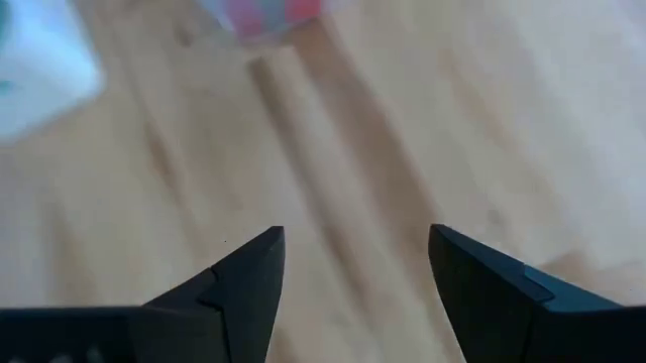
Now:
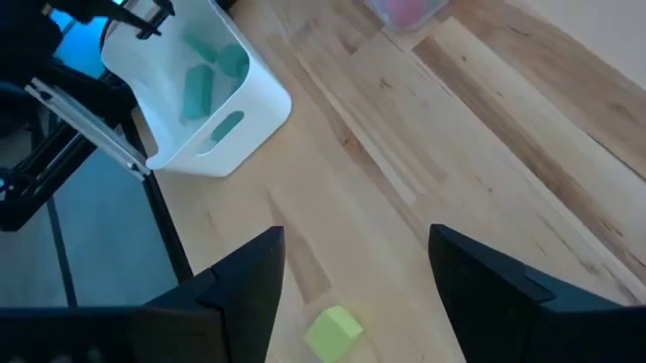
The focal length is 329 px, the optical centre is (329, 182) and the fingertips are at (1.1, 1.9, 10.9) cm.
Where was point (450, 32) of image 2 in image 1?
[286, 61]
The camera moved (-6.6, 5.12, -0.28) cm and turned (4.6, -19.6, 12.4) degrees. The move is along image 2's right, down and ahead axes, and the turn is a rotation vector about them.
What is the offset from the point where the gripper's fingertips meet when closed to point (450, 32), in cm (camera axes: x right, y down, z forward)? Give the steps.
In image 1: (286, 61)
Lens distortion: small
Without the rotation = (286, 61) rotated by (-4.6, 19.6, -12.4) degrees = (377, 90)
Parallax in x = 377 - 450 = -73 px
Pixels from centre = 377 - 329 = 48 px
Depth = (focal length * move right - pixels from centre * move ahead) / parallax = (329 * (-6.6) - 48 * (-0.28)) / (-73) = (-2171.4 - (-13.44)) / (-73) = -2157.96 / (-73) = 29.6 cm
Right of the camera: about 11.0 cm
Down from the camera: about -13.7 cm
Offset = (right, down, depth) - fingertips = (11.0, -13.7, 29.6) - (1.1, 1.9, 10.9) = (9.9, -15.6, 18.7) cm
Between the fingers? no
